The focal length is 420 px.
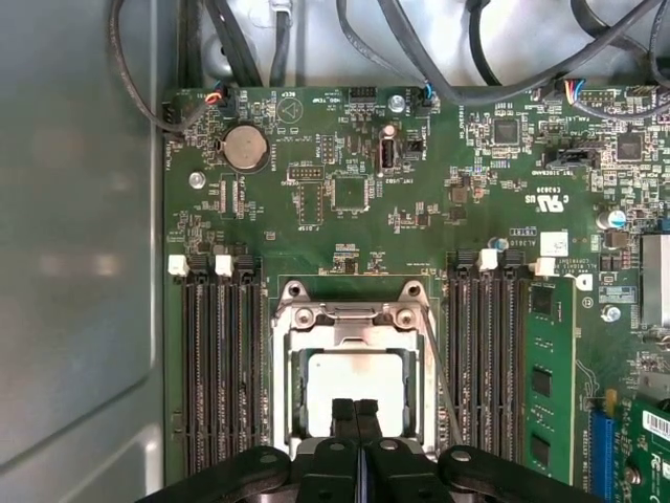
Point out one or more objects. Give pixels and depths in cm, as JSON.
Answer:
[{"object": "cpu", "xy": [356, 377], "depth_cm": 18.7}]

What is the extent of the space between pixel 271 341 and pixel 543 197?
14.4 cm

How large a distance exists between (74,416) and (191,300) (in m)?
0.07

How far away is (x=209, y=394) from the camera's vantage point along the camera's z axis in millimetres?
194

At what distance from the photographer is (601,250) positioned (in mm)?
194

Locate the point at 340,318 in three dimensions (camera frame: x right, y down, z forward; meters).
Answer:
(0.004, 0.028, 0.189)

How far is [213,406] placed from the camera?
193 mm

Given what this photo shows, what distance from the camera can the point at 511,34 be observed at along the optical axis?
0.680 ft

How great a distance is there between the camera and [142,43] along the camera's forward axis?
0.590ft

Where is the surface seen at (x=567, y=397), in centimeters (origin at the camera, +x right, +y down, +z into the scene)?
(9.2, 5.5, 16.1)

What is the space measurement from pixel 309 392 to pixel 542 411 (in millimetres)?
101

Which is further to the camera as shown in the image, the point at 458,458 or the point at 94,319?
the point at 94,319

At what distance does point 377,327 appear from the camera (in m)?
0.19

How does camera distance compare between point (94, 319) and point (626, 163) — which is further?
point (626, 163)

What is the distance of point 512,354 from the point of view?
0.625 ft

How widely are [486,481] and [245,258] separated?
0.402 feet

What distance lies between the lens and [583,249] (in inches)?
7.64

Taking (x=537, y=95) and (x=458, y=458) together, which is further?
(x=537, y=95)
